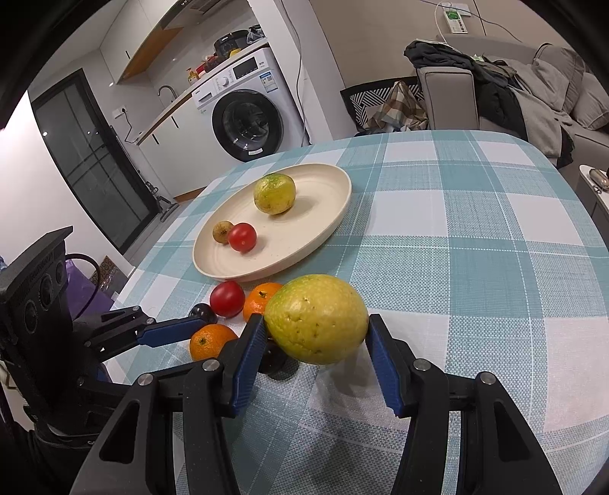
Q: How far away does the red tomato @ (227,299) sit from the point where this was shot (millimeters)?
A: The red tomato @ (227,299) sits about 179 millimeters away.
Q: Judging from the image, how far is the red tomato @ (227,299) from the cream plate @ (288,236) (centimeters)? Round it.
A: I get 9 centimeters.
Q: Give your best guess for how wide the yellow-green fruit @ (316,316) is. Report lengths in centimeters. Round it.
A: 4 centimeters
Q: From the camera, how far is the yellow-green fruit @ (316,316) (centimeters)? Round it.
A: I'd say 10 centimeters.
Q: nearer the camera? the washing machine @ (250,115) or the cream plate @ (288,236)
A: The cream plate.
